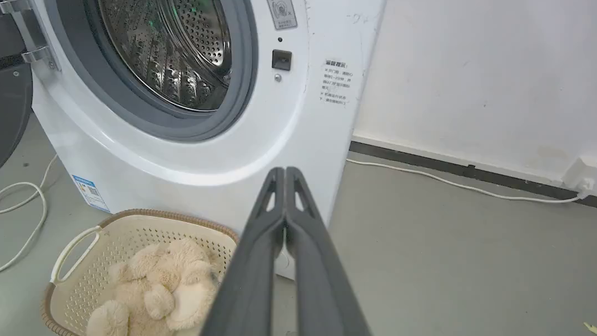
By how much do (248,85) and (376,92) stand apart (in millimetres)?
586

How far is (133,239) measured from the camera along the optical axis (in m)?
0.553

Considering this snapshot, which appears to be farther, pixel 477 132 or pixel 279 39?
pixel 477 132

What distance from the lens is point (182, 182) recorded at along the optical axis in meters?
0.479

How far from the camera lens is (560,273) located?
26.90 inches

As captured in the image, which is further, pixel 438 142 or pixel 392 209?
pixel 438 142

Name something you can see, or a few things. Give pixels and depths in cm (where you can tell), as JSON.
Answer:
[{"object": "plush laundry", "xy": [157, 295], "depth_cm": 41.9}, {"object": "white cable", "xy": [43, 214]}, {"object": "wall socket", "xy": [588, 176]}]

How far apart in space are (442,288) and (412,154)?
1.388 feet

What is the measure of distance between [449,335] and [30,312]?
2.783 ft

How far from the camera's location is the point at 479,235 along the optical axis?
29.65 inches

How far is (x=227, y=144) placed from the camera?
41.7 centimetres

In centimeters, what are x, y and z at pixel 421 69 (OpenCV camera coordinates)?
(33.5, -27.1, 75.7)

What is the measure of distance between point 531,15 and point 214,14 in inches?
27.86

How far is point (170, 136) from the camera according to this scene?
0.442 meters

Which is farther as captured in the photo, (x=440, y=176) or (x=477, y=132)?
(x=440, y=176)

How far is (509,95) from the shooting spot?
737 millimetres

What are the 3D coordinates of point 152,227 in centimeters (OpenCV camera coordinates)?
(-30.2, 12.3, 54.3)

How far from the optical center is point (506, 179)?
87.0 cm
